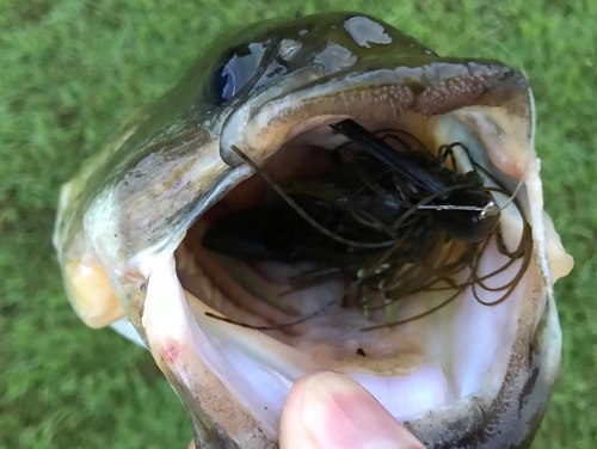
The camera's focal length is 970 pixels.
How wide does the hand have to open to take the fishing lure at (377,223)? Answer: 0.043m
